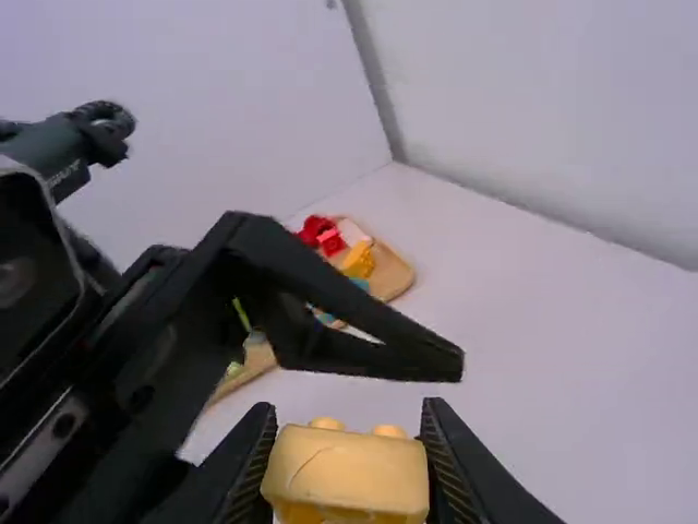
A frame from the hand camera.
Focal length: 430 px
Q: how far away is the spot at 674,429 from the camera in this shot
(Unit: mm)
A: 286
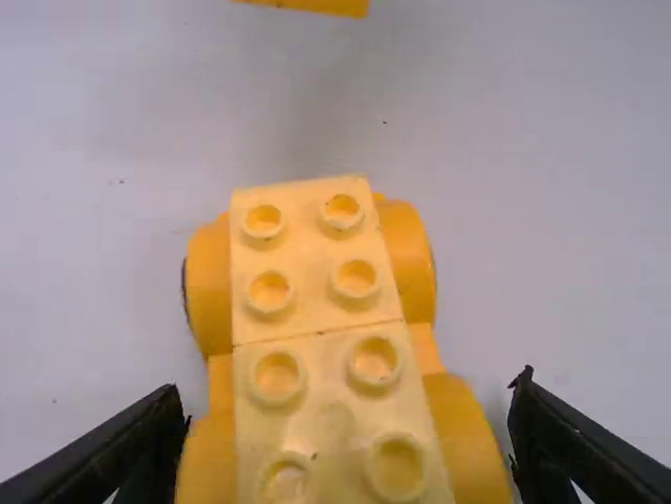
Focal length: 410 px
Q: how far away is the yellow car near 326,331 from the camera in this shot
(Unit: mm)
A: 72
